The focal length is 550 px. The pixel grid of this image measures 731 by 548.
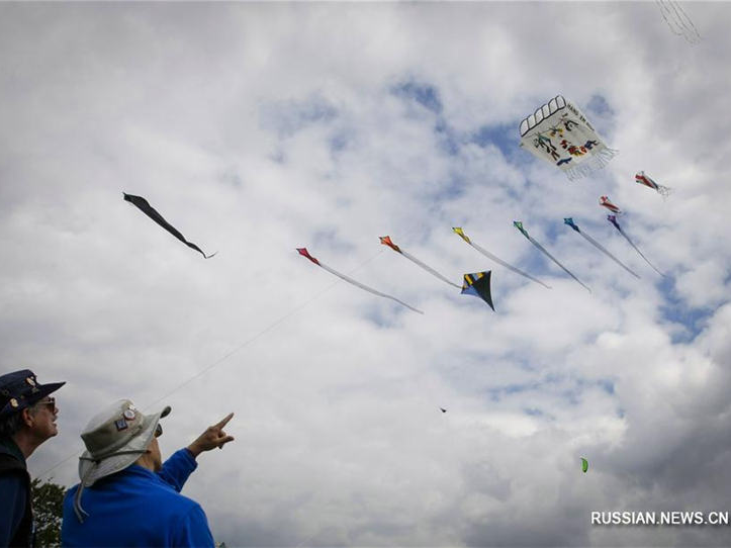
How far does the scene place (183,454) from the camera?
133 inches

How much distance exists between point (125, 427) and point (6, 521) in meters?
0.75

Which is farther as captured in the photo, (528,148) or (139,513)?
(528,148)

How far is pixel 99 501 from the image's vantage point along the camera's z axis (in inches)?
93.1

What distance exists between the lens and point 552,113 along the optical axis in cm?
1492

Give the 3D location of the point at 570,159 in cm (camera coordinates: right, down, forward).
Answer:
(587, -329, 1572)

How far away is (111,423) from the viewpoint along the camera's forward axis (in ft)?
8.45

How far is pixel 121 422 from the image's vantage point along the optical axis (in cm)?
262

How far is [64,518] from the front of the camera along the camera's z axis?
8.28 feet

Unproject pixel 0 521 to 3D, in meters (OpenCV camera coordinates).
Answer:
(-1.76, 1.19, 2.60)

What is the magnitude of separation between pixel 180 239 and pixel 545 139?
11.5 m

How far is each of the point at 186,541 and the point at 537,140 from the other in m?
15.6

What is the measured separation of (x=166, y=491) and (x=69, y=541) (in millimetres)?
554

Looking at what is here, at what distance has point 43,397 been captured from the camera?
3.39m

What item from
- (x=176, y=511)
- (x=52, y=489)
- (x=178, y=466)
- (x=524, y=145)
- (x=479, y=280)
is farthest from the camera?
(x=52, y=489)

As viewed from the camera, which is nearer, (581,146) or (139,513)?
(139,513)

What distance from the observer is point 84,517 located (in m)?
2.37

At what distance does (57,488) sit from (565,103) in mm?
26876

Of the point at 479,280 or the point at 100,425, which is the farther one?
the point at 479,280

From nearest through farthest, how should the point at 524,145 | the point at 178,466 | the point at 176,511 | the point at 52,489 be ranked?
the point at 176,511, the point at 178,466, the point at 524,145, the point at 52,489

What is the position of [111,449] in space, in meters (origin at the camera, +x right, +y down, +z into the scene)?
(-1.19, 0.82, 2.53)

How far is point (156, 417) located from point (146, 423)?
2.4 inches

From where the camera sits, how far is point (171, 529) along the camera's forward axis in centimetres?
214
